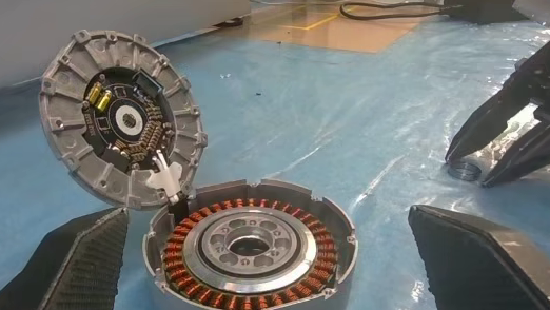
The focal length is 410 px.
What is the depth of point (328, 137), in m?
0.350
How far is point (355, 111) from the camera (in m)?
0.396
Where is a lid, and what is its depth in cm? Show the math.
Position in the image: (117, 108)
Edges: (53, 61), (192, 179)
Size in the image = √((192 - 53)² + (179 - 61)²) = 182 px
Real size ≈ 9.0 cm
Depth = focal length × real size / size in the image = 410 × 9.0 / 182 = 20.3 cm
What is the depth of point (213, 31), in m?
0.785
